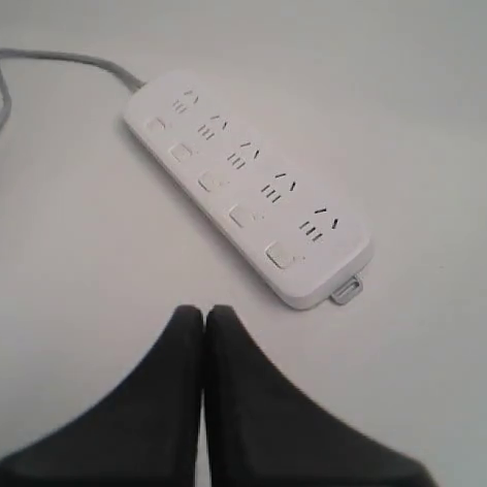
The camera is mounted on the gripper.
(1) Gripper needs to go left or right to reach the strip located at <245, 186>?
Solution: right
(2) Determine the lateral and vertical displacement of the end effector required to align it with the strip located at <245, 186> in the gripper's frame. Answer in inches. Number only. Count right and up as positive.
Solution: (1.4, -1.0)
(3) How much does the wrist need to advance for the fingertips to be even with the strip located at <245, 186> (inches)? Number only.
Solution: 9.4
